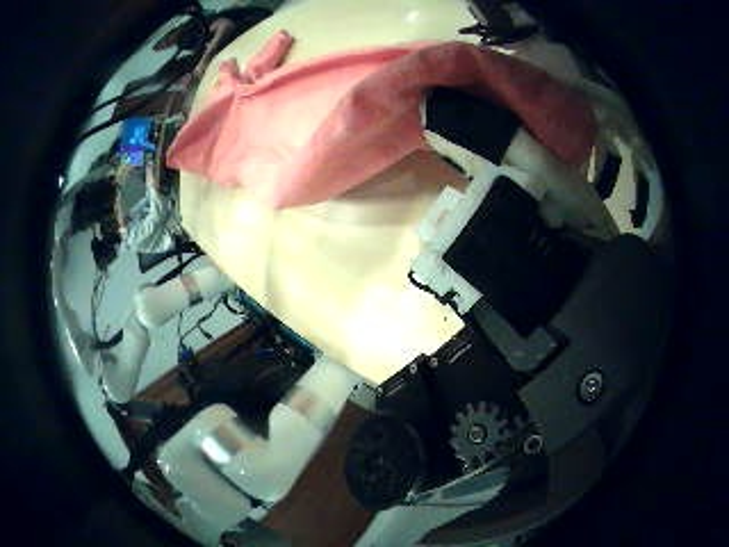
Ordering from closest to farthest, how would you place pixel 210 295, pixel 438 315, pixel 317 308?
pixel 438 315 < pixel 317 308 < pixel 210 295

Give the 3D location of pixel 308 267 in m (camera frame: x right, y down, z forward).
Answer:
(-0.077, -0.002, 0.258)

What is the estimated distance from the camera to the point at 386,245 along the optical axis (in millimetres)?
195

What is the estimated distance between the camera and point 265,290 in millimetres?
333

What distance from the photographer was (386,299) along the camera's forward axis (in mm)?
218

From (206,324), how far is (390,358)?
2.041m

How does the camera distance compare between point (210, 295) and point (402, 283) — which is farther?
point (210, 295)

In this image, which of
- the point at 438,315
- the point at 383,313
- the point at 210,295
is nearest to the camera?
the point at 438,315

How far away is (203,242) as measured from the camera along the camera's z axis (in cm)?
43.1

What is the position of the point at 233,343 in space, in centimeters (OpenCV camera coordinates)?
(-123.2, 72.8, 136.8)

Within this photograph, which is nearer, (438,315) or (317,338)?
(438,315)

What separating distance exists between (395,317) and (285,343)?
0.392 m

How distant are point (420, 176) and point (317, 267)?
7.08 inches

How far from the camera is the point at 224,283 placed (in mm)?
444

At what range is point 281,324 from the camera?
0.445 meters

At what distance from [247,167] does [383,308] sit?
289 mm

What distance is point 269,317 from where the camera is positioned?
451mm

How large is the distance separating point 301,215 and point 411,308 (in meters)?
0.195

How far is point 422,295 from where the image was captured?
195mm

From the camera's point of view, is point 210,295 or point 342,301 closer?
point 342,301

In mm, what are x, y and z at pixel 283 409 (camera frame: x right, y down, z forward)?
(-119, 222, 209)

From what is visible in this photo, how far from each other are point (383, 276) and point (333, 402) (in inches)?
9.23

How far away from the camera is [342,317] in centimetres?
26.1
